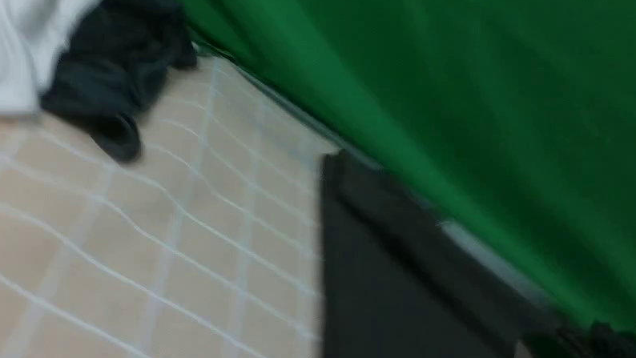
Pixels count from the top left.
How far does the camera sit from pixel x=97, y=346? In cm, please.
29.2 cm, roughly.
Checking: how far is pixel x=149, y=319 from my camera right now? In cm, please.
32.1 cm.
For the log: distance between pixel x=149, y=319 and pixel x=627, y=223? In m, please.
The distance is about 0.580 m.
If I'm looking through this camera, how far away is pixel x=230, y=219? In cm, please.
I'd say 42.4 cm.
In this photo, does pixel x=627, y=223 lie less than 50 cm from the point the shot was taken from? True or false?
false
